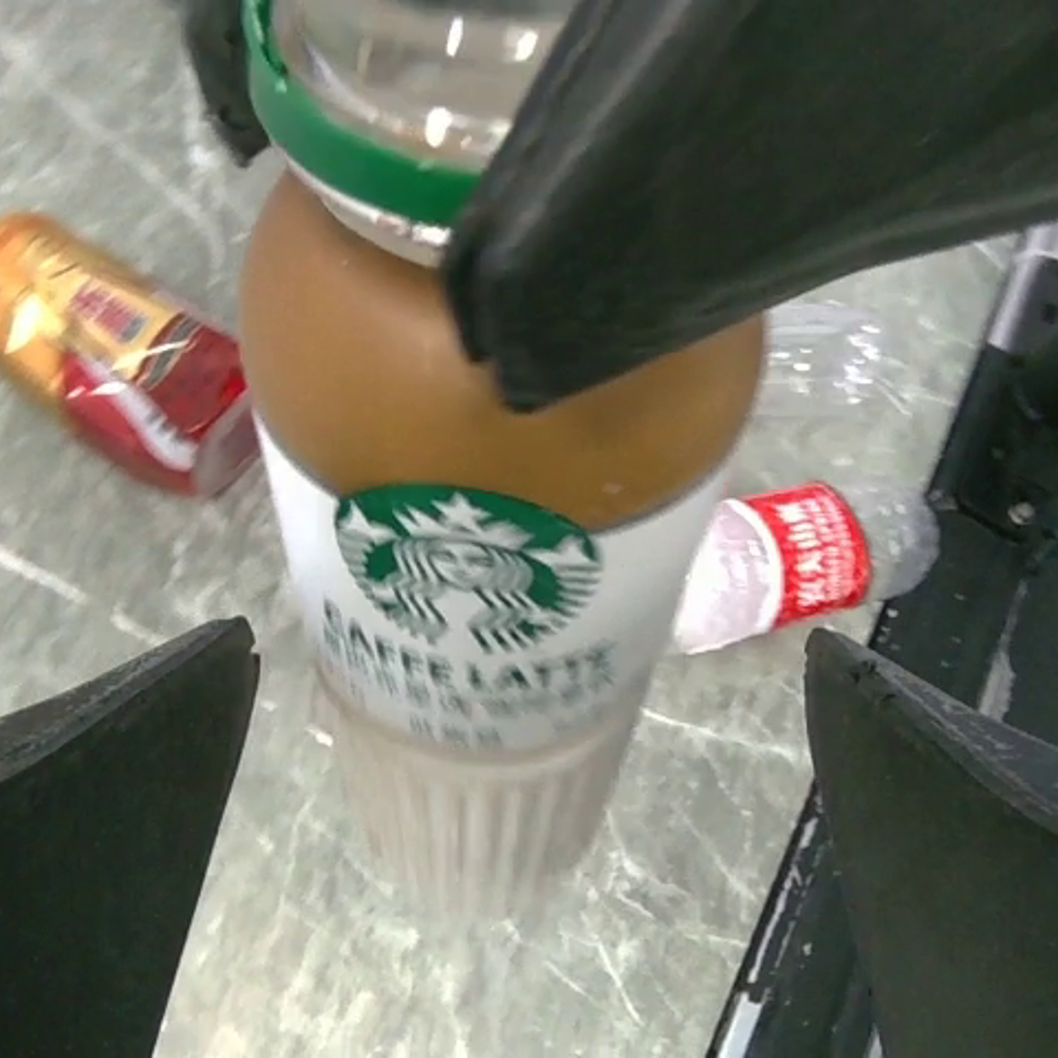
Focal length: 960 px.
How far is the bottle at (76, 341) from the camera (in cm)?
41.1
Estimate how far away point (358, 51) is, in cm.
6.6
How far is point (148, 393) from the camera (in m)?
0.400
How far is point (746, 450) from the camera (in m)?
0.513
